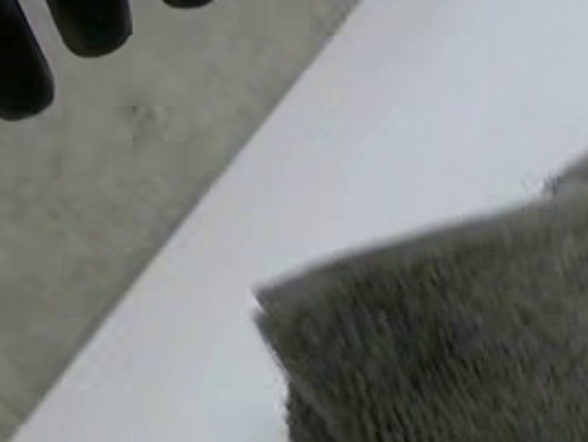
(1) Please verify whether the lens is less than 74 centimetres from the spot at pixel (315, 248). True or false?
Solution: True.
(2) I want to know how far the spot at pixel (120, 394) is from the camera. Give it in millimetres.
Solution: It's roughly 446 millimetres from the lens.
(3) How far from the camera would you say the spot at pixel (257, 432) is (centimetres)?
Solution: Maybe 32.4 centimetres.
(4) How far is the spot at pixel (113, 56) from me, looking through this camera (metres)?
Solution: Looks like 0.609 metres.
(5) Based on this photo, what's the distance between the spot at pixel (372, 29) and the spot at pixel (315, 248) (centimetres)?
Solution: Around 30.1 centimetres, point to point.
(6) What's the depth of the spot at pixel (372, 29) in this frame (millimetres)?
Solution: Close to 673 millimetres.
